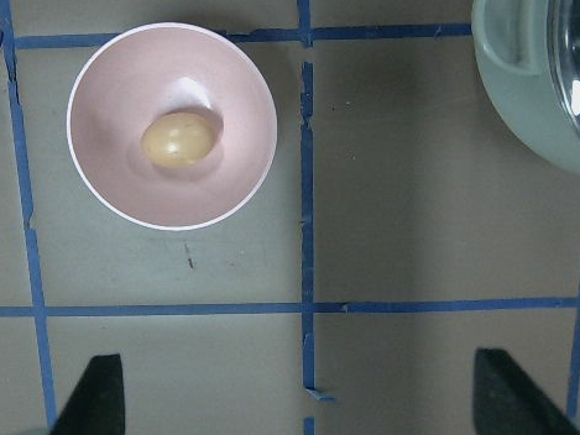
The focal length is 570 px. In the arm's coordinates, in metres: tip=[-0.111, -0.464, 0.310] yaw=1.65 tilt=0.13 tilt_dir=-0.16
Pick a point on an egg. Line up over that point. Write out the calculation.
Egg: pixel (178, 139)
Going straight down, the gripper lands at: (276, 142)
Error right in the image ≈ -0.074 m
Error up in the image ≈ 0.011 m
Image right, in the arm's axes = (cos(yaw), sin(yaw)) = (cos(1.65), sin(1.65)) = (-0.079, 0.997)
Image up, in the arm's axes = (-sin(yaw), cos(yaw)) = (-0.997, -0.079)
Move = error right × image right + error up × image up = -0.074 × (-0.079, 0.997) + 0.011 × (-0.997, -0.079) = (-0.005, -0.075) m
Goal = tip + move = (-0.111, -0.464) + (-0.005, -0.075) = (-0.116, -0.539) m
Distance to move = √((-0.005)² + (-0.075)²) = 0.075 m
Lined up already (within 0.02 m)? 0.075 ≥ 0.02, so no
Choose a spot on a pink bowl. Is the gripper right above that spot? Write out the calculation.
Pink bowl: pixel (162, 68)
Going straight down, the gripper lands at: (276, 142)
Error right in the image ≈ -0.089 m
Error up in the image ≈ 0.062 m
Image right, in the arm's axes = (cos(yaw), sin(yaw)) = (cos(1.65), sin(1.65)) = (-0.079, 0.997)
Image up, in the arm's axes = (-sin(yaw), cos(yaw)) = (-0.997, -0.079)
Move = error right × image right + error up × image up = -0.089 × (-0.079, 0.997) + 0.062 × (-0.997, -0.079) = (-0.055, -0.094) m
Goal = tip + move = (-0.111, -0.464) + (-0.055, -0.094) = (-0.166, -0.558) m
Distance to move = √((-0.055)² + (-0.094)²) = 0.109 m
Lined up (within 0.02 m)? 0.109 ≥ 0.02, so no
